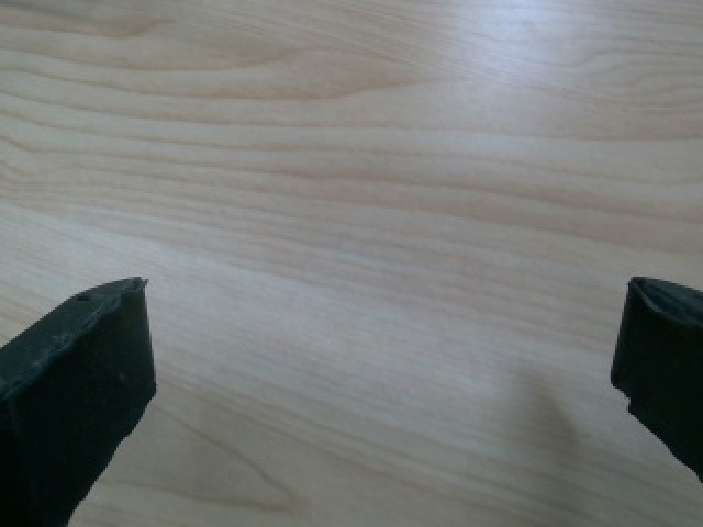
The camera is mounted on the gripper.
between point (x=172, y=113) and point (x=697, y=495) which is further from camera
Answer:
point (x=172, y=113)
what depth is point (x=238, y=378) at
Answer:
~113 mm
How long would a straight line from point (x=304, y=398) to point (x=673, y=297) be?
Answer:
~76 mm
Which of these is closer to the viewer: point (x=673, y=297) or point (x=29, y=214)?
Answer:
point (x=673, y=297)
